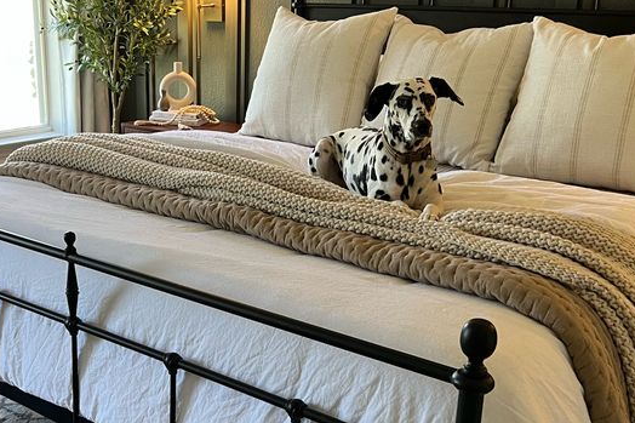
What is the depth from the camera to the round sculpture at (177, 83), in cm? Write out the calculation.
Edge pixels: (177, 61), (177, 111)
True size across the line of sight ≈ 24.6 cm
Size in the image = 111 − 61 = 50 px
Focal length ≈ 900 px
Depth = focal length × true size / size in the image = 900 × 24.6 / 50 = 442.8 cm
